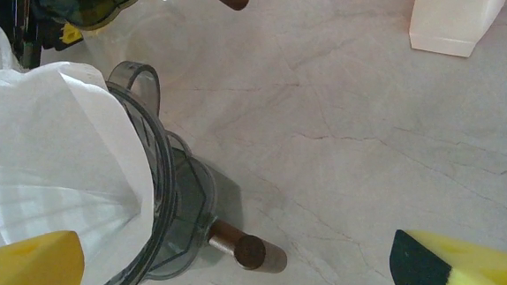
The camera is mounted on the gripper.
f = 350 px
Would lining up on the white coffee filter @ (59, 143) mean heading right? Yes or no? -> No
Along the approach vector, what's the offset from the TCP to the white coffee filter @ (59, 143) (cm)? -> 7.9
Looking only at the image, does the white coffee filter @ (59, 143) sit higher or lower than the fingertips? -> Higher
